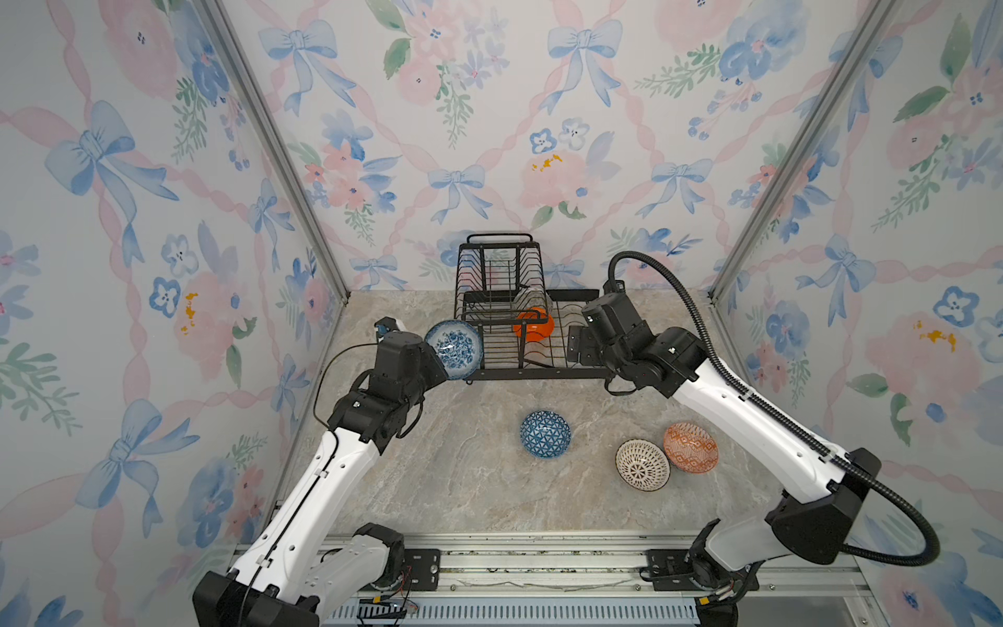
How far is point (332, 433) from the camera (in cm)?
49.1
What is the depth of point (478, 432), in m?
0.938
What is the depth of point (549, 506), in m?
0.835
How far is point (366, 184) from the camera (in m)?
0.978
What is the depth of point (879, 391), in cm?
71.0
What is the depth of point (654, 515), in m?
0.823
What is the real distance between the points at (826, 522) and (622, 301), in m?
0.325
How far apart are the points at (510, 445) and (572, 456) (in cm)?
14.6
